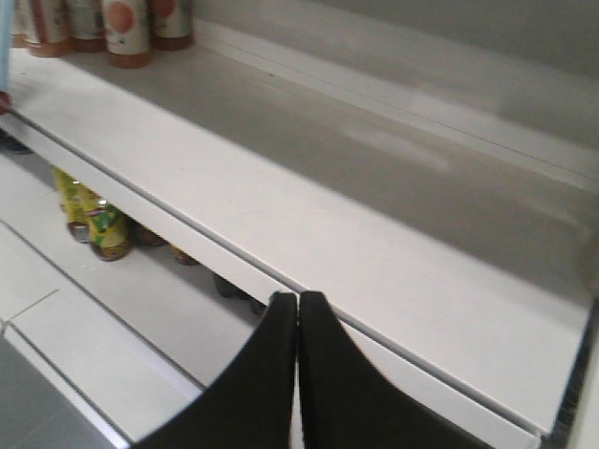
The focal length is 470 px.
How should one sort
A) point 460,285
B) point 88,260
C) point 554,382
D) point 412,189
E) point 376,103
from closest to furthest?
point 554,382, point 460,285, point 412,189, point 376,103, point 88,260

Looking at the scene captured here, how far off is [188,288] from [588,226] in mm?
573

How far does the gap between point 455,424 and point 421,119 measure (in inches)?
15.90

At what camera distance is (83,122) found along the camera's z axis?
59.5 cm

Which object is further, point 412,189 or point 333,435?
point 412,189

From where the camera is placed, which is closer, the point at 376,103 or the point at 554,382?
the point at 554,382

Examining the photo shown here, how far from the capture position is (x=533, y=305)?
0.420 metres

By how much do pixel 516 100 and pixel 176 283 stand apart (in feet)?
1.881

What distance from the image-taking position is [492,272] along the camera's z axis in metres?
0.448

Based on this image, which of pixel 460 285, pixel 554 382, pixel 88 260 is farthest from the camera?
pixel 88 260

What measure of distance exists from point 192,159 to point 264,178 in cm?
9.1

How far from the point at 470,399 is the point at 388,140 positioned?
0.373 m

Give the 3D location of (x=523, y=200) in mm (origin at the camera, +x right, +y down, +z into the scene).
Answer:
(259, -28, 551)

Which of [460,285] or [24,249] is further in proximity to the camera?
[24,249]

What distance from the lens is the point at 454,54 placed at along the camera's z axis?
22.42 inches

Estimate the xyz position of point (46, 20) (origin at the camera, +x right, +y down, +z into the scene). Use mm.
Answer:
(-382, -308, 704)

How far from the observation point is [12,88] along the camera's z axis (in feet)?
2.135

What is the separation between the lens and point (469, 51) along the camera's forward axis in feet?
1.827

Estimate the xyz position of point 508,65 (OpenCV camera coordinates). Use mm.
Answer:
(239, -182, 538)

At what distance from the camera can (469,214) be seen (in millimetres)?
518

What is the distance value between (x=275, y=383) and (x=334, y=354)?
14 mm

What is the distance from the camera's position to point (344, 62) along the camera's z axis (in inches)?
26.35

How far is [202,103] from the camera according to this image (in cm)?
66.4
